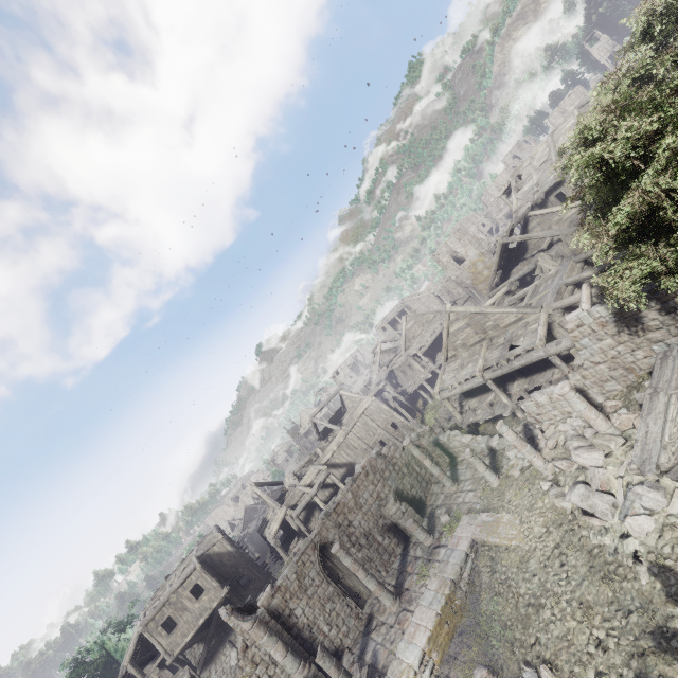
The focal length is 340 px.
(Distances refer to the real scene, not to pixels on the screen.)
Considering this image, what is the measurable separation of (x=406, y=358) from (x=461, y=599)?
27.8m

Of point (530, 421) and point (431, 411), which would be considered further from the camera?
point (431, 411)

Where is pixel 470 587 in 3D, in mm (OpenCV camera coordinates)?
(5398, 10168, 13875)

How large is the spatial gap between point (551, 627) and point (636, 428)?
6.64m

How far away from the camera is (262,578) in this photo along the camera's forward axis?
2822cm

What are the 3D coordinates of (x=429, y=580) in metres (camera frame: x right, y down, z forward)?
(4.22, 11.24, 15.81)

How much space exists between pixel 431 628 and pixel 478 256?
151 ft

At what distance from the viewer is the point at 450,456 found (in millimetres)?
22922

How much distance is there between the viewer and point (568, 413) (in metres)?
15.1

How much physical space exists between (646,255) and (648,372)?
5.15 m

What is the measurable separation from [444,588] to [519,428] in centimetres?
864

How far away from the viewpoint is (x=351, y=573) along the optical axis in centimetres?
1864

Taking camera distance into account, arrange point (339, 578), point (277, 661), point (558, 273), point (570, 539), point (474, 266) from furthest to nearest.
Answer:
point (474, 266), point (558, 273), point (339, 578), point (277, 661), point (570, 539)

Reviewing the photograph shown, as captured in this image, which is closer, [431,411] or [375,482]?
[375,482]

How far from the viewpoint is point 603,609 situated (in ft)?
29.6

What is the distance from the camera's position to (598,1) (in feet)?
232

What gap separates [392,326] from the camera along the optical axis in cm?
6638

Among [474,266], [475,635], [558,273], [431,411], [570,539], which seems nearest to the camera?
[570,539]

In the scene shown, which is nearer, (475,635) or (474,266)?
(475,635)

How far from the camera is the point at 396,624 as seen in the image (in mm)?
15266

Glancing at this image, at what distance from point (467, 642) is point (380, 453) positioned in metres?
10.6

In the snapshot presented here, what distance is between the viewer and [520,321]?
19.0 meters

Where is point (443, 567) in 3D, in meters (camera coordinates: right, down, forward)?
(4.69, 10.26, 15.24)
